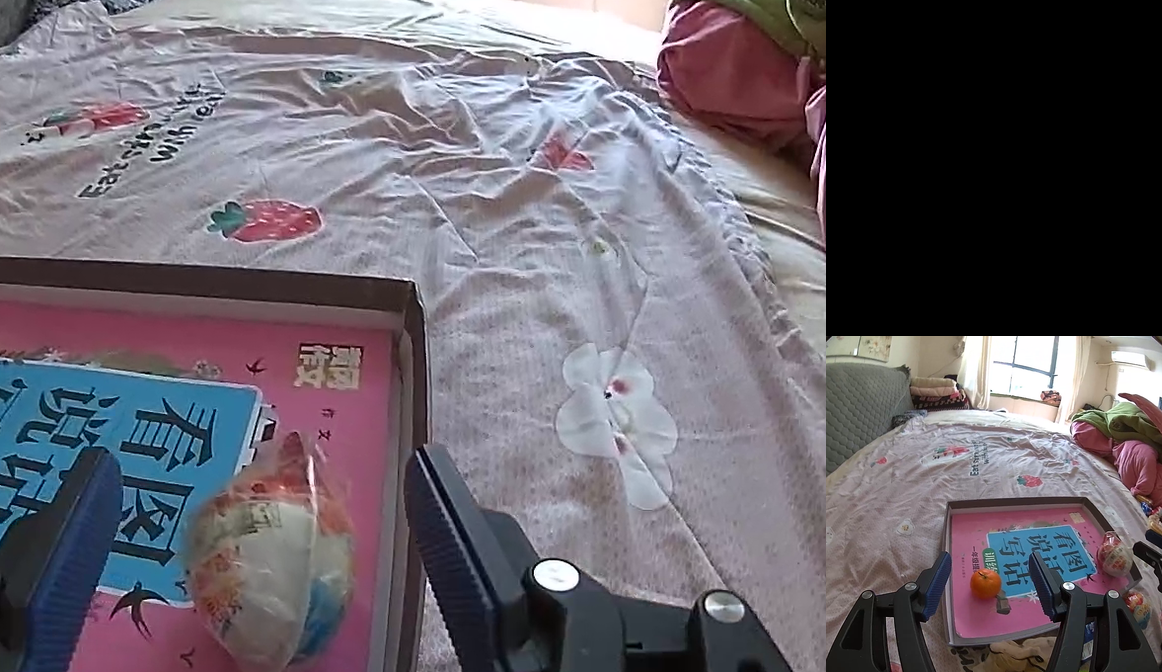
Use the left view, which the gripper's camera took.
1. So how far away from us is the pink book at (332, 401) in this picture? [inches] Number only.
10.4
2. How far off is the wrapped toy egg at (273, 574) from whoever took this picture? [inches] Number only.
5.6
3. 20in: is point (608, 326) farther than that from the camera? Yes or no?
No
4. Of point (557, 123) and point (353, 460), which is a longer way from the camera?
point (557, 123)
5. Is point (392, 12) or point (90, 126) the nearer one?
point (90, 126)
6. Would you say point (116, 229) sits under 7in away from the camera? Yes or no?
No
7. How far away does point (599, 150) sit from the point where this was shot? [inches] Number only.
21.1
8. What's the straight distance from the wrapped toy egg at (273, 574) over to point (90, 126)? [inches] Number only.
20.2
